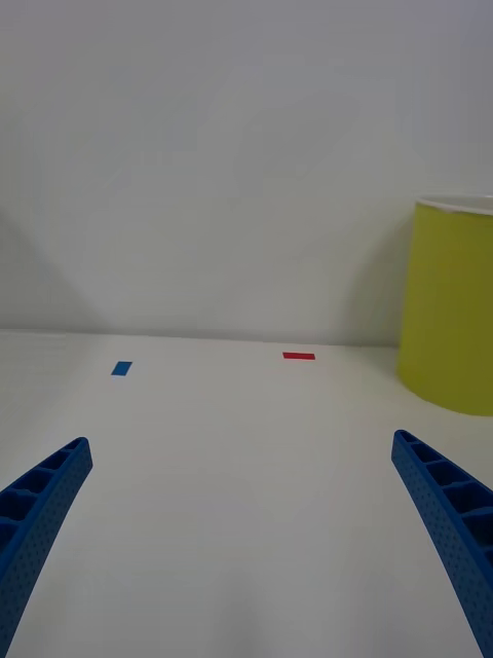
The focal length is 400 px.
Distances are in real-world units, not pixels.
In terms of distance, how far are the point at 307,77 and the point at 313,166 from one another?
0.10 m

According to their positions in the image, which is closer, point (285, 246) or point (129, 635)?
point (129, 635)

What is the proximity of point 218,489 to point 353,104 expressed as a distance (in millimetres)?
471

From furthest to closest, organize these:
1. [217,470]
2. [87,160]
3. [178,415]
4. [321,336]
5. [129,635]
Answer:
[321,336], [87,160], [178,415], [217,470], [129,635]

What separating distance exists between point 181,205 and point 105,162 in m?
0.11

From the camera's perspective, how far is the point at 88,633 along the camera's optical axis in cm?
24.7

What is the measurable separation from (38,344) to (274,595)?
0.48 meters

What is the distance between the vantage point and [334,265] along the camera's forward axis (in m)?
0.58

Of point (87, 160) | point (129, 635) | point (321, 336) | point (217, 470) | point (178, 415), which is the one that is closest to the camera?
point (129, 635)

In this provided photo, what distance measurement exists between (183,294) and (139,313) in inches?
2.97

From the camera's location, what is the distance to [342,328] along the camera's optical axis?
2.021 feet

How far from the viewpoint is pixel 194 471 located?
0.37m

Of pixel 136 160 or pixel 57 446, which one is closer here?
pixel 57 446

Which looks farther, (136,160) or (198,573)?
(136,160)

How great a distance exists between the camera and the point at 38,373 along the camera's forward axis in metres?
0.52

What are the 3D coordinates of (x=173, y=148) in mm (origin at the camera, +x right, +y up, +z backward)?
(-93, 235, -518)

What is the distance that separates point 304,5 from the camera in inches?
17.99

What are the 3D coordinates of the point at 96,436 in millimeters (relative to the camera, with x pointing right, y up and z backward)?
(-153, -108, -413)

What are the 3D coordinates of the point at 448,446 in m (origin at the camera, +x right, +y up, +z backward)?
(0.211, -0.120, -0.417)

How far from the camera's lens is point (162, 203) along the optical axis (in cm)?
54.6

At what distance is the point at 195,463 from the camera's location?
0.38m

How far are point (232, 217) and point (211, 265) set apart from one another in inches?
2.95

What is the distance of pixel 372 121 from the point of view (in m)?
0.50
